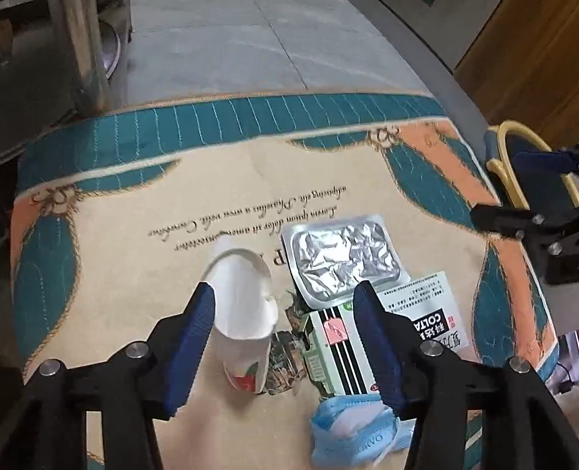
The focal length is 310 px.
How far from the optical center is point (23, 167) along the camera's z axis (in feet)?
0.660

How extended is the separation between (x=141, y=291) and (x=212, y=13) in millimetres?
908

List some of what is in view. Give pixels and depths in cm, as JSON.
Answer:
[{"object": "crinkled foil tray", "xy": [344, 259], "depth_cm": 23.5}, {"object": "soft blue face mask", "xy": [351, 436], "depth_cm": 14.9}, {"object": "crumpled paper cup", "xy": [245, 317], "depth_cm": 13.9}, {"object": "striped green carton", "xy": [336, 353], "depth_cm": 19.3}, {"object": "quilted mat", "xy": [123, 276], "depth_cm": 19.5}]

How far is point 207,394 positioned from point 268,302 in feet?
0.296

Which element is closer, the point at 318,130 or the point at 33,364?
the point at 33,364

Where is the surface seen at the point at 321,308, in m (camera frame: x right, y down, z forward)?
(0.022, 0.051, 0.211)

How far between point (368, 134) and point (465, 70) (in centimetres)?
64.5

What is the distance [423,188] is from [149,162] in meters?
0.264

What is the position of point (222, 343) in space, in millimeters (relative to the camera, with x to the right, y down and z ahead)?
(-31, 51, 138)

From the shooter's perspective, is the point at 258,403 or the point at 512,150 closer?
the point at 258,403

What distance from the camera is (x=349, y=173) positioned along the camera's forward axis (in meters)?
0.285

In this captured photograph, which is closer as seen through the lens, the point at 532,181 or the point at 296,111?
the point at 296,111

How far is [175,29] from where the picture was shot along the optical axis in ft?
2.223

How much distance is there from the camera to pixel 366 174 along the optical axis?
289 mm

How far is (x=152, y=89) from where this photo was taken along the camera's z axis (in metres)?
0.566

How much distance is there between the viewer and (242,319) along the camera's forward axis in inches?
5.44

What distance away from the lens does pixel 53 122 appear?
230 millimetres

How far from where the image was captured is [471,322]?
9.78 inches
